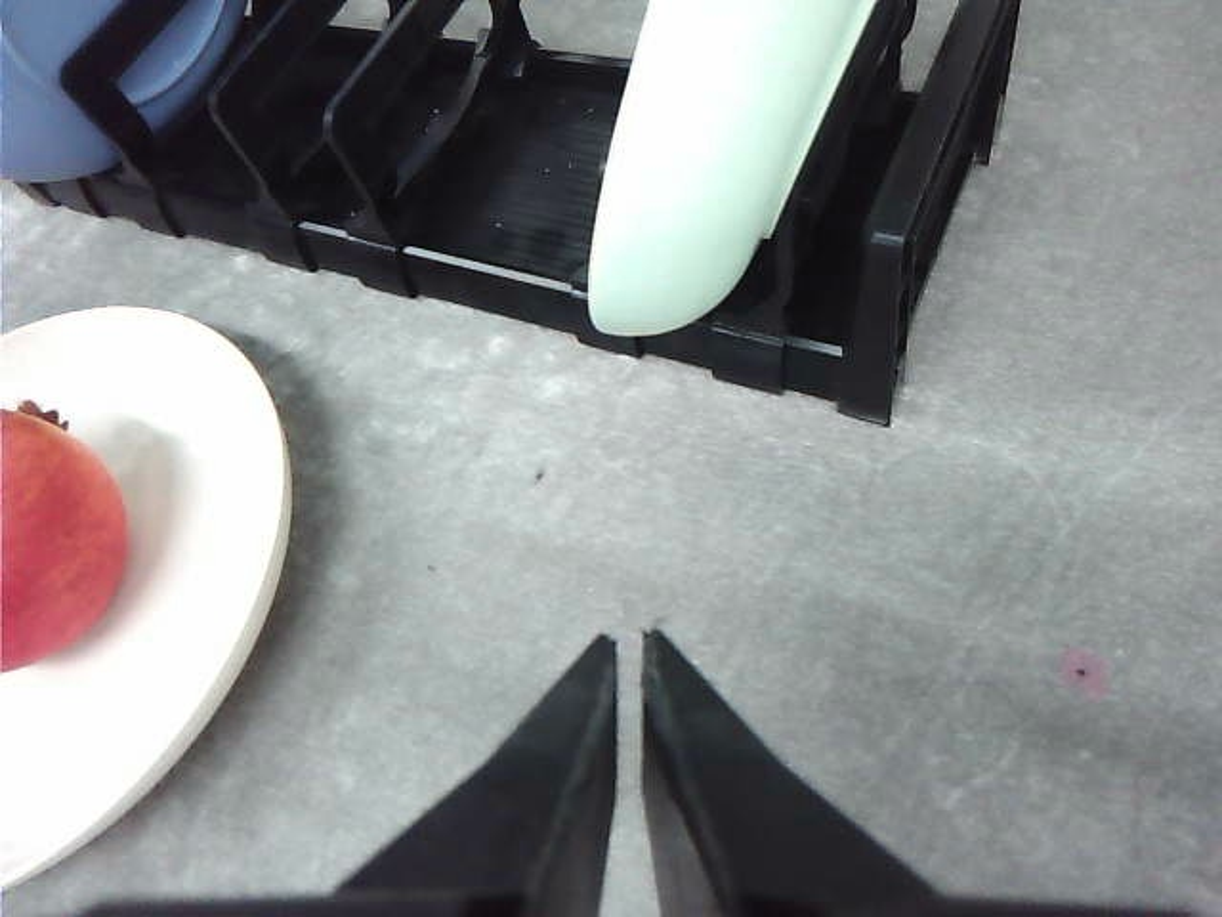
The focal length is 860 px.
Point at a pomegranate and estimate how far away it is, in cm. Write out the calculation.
Position in the image: (62, 501)
Opposite edges: (63, 423), (63, 646)
Apparent span = 646 - 423 = 223 px
Real span: about 6.8 cm
Depth = focal length * real span / apparent span = 860 * 6.8 / 223 = 26.2 cm
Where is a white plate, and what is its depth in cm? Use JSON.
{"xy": [149, 386], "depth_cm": 31.3}
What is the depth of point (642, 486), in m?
0.26
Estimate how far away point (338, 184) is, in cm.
33.2
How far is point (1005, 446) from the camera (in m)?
0.24
